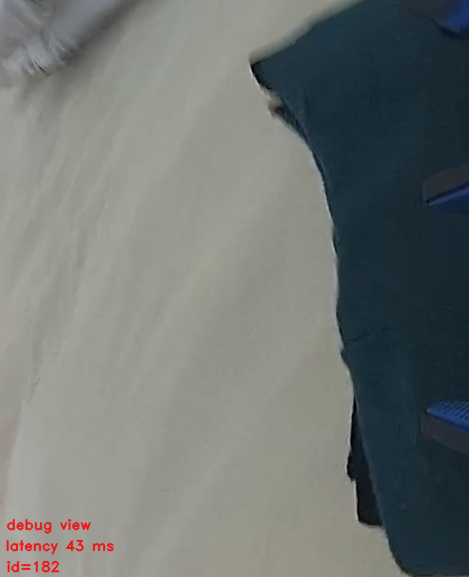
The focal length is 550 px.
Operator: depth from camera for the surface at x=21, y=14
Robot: 0.606 m
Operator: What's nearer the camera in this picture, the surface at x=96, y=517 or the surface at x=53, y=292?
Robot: the surface at x=96, y=517
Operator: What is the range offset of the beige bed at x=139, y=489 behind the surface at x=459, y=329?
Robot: 0.150 m
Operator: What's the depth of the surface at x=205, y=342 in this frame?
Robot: 0.315 m
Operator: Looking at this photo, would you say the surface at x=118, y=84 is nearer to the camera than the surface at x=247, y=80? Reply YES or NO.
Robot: NO
